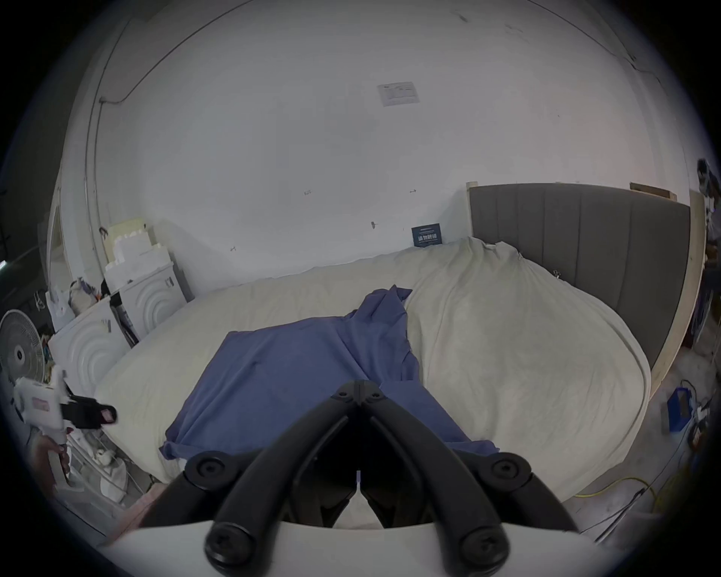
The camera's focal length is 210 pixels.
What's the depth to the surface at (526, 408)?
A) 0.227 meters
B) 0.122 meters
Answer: A) 0.227 meters
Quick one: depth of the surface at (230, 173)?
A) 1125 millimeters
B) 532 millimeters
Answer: A) 1125 millimeters
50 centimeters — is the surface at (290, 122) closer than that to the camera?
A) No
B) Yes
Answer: A) No
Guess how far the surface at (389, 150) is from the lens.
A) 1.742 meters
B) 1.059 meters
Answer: B) 1.059 meters
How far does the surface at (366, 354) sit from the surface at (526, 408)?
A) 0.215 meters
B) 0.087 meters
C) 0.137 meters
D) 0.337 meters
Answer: D) 0.337 meters
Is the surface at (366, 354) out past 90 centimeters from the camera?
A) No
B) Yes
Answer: A) No
